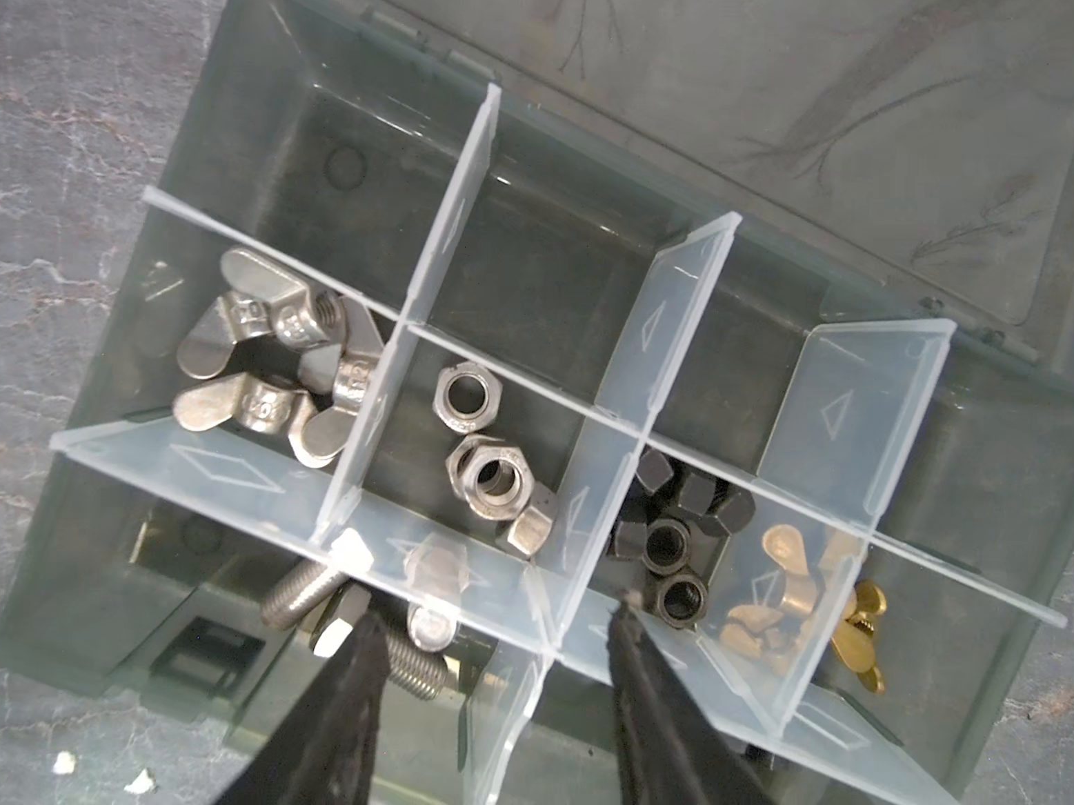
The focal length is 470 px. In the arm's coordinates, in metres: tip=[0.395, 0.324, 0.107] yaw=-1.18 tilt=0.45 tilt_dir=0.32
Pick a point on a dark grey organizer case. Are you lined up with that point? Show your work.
Dark grey organizer case: pixel (50, 623)
Where the gripper would land: (480, 510)
Error right in the picture: about -0.133 m
Error up in the picture: about -0.020 m
Picture right, in the arm's axes = (cos(yaw), sin(yaw)) = (cos(-1.18), sin(-1.18)) = (0.381, -0.925)
Picture up, in the arm's axes = (-sin(yaw), cos(yaw)) = (0.925, 0.381)
Move = error right * picture right + error up * picture up = -0.133 * (0.381, -0.925) + (-0.020) * (0.925, 0.381) = (-0.069, 0.115) m
New position = tip + move = (0.395, 0.324) + (-0.069, 0.115) = (0.326, 0.439) m
Length of the move = sqrt((-0.069)^2 + 0.115^2) = 0.134 m
Lined up (within 0.02 m)? 0.134 >= 0.02, so no
